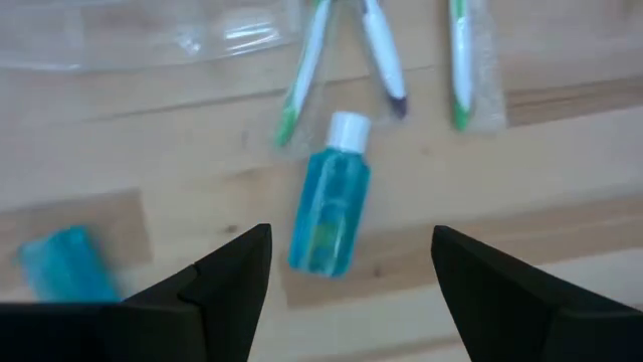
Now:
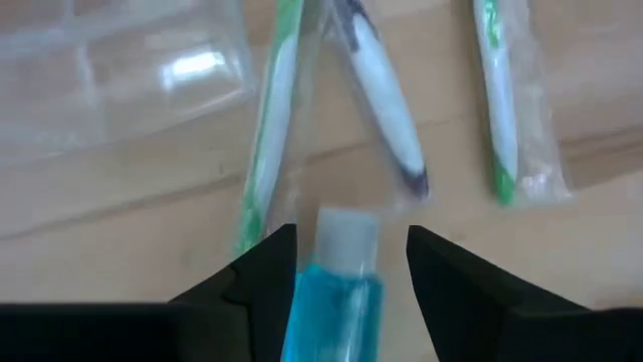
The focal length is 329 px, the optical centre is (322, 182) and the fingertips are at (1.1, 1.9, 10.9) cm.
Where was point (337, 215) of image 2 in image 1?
[343, 115]
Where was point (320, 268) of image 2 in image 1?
[330, 147]
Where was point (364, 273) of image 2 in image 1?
[358, 151]
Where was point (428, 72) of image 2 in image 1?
[413, 33]
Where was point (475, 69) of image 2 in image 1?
[446, 33]
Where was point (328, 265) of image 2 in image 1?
[333, 145]
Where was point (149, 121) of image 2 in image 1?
[236, 46]
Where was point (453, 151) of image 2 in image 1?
[426, 88]
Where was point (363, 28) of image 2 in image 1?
[371, 0]
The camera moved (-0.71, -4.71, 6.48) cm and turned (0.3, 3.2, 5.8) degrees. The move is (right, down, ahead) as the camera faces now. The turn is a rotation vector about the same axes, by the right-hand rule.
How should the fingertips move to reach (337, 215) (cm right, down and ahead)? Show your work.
Same point in image 1: (343, 115)
Lens distortion: small
Corrected for the turn = (343, 115) rotated by (-0.3, -3.2, -5.8) degrees = (318, 116)
Parallax in y = 116 − 215 = -99 px
Pixels from centre = 116 − 182 = -66 px
Depth = (focal length × move down − pixels from centre × move ahead) / parallax = (329 × (-4.71) − (-66) × 6.48) / (-99) = (-1549.59 − (-427.68)) / (-99) = -1121.91 / (-99) = 11.3 cm
Right of the camera = (x − centre x) × depth / focal length = (337 − 322) × 11.3 / 329 = 0.5 cm
Down from the camera = (y − centre y) × depth / focal length = (215 − 182) × 11.3 / 329 = 1.1 cm
Offset = (right, down, depth) − fingertips = (0.5, 1.1, 11.3) − (1.1, 1.9, 10.9) = (-0.6, -0.8, 0.4) cm
Is that point where the fingertips would close? maybe
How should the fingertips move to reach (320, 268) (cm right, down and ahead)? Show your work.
Same point in image 1: (330, 147)
Lens distortion: small
Corrected for the turn = (330, 147) rotated by (-0.3, -3.2, -5.8) degrees = (308, 149)
Parallax in y = 149 − 268 = -119 px
Pixels from centre = 149 − 182 = -33 px
Depth = (focal length × move down − pixels from centre × move ahead) / parallax = (329 × (-4.71) − (-33) × 6.48) / (-119) = (-1549.59 − (-213.84)) / (-119) = -1335.75 / (-119) = 11.2 cm
Right of the camera = (x − centre x) × depth / focal length = (320 − 322) × 11.2 / 329 = -0.1 cm
Down from the camera = (y − centre y) × depth / focal length = (268 − 182) × 11.2 / 329 = 2.9 cm
Offset = (right, down, depth) − fingertips = (-0.1, 2.9, 11.2) − (1.1, 1.9, 10.9) = (-1.2, 1.0, 0.3) cm
Is that point where the fingertips would close? maybe
